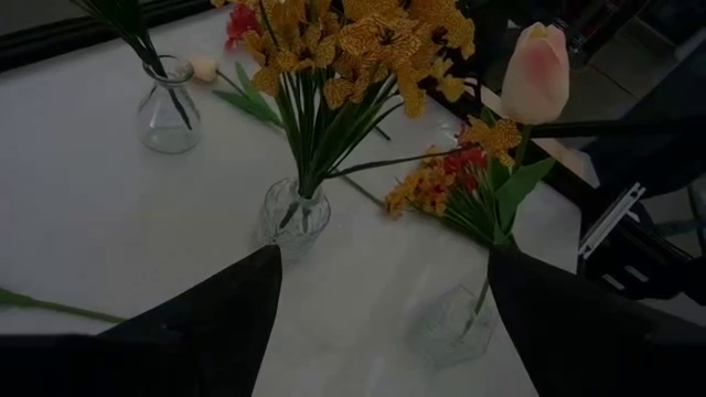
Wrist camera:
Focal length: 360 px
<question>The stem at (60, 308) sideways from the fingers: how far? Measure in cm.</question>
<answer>left by 24.8 centimeters</answer>
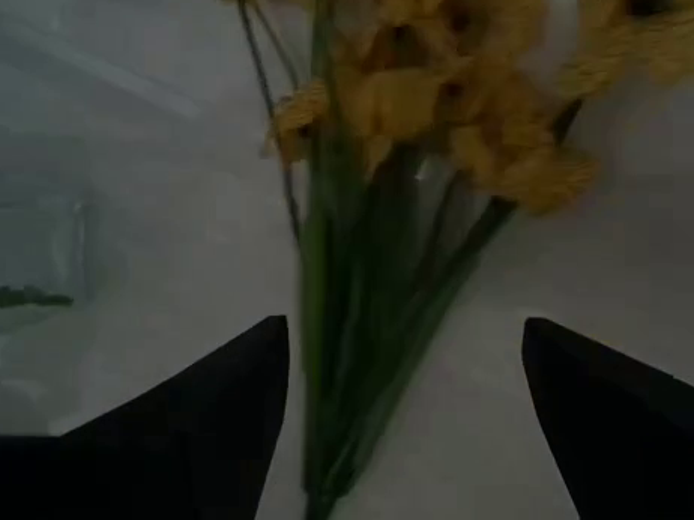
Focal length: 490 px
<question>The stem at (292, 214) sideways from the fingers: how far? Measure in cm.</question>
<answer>left by 3.6 centimeters</answer>
